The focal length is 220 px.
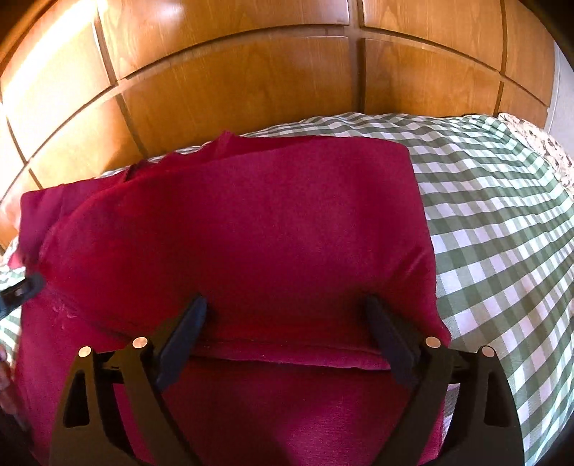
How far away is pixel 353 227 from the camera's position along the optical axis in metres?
0.12

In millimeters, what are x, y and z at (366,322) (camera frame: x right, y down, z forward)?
(39, 40, 98)

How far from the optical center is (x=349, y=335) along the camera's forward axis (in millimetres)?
94

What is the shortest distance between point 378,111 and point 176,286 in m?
0.39

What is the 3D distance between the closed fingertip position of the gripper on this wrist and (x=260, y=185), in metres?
0.07

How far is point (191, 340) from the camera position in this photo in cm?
8.7

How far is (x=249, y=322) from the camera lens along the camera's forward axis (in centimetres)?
10.2

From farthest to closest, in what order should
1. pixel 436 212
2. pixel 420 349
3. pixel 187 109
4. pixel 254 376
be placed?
pixel 187 109 → pixel 436 212 → pixel 254 376 → pixel 420 349

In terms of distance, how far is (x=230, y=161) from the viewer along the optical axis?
0.14 meters

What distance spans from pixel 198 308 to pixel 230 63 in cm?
32.2

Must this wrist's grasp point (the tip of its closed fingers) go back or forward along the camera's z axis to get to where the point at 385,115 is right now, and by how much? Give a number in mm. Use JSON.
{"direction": "forward", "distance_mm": 137}

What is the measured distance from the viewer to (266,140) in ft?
0.59

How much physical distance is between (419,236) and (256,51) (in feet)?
1.03

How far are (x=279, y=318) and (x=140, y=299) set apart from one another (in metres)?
0.09

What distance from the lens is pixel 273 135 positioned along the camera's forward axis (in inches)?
9.27

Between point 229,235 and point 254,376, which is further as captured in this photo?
point 229,235

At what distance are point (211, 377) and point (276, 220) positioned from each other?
0.09 m

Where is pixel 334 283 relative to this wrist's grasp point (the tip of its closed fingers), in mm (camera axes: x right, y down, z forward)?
(23, -15, -21)

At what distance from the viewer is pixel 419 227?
11.2 centimetres

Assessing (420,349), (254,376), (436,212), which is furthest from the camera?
(436,212)

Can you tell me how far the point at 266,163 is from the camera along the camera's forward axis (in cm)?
13.7

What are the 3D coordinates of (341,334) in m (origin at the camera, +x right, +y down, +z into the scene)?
(0.026, 0.044, 0.095)

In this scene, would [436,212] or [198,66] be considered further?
[198,66]

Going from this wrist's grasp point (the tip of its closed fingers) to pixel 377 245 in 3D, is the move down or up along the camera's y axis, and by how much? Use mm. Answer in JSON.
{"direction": "up", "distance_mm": 34}

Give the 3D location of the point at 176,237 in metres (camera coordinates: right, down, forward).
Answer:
(-0.068, -0.001, 0.125)

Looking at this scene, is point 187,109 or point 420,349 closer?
point 420,349

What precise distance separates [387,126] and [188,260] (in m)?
0.26
